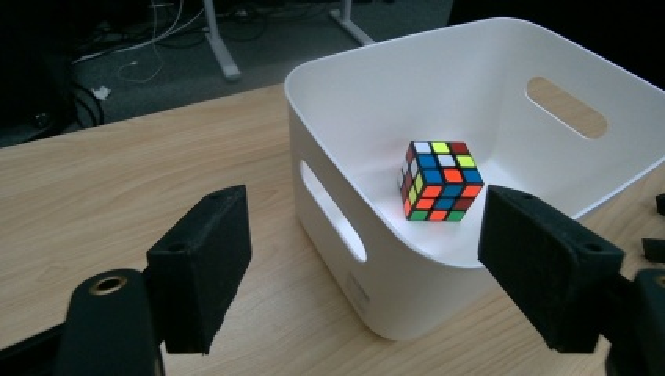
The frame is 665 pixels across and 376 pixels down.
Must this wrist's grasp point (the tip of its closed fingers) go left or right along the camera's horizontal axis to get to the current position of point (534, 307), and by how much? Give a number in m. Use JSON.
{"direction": "right", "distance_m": 0.036}

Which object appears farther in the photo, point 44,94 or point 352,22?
point 352,22

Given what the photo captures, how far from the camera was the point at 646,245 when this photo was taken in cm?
32.5

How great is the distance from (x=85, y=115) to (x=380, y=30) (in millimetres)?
1563

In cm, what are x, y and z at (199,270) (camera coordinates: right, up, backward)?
(-2.6, -1.6, -6.8)

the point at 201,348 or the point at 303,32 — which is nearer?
the point at 201,348

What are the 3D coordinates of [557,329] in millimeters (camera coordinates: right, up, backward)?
(46, -29, -69)

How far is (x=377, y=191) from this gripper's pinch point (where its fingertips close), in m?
0.250

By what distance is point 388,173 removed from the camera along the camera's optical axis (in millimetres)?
375

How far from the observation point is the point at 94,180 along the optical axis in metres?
0.345

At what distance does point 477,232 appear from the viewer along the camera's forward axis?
0.339m

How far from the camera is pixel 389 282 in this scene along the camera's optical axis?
19.1 centimetres

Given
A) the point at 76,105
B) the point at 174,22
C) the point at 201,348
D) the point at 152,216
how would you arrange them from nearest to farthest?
1. the point at 201,348
2. the point at 152,216
3. the point at 76,105
4. the point at 174,22

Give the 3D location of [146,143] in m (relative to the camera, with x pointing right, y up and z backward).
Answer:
(-0.211, 0.051, -0.384)

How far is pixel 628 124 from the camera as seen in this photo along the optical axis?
0.910ft

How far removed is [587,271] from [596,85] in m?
0.303

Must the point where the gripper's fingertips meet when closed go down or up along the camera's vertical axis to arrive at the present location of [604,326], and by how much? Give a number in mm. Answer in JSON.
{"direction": "down", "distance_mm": 20}

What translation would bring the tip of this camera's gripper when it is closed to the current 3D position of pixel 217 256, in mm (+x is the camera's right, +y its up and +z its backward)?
(-35, -8, 38)

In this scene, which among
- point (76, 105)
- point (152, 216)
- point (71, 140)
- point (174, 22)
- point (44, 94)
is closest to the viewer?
point (152, 216)

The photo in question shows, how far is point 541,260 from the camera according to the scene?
7.3 cm

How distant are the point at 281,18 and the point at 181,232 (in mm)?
2166

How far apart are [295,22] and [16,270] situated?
1963 millimetres

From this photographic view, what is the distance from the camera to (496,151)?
0.398 metres

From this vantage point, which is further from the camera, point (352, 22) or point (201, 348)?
point (352, 22)

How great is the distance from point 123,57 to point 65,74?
12.42 inches

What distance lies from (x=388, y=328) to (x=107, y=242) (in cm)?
25.5

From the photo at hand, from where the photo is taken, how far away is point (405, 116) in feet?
1.125
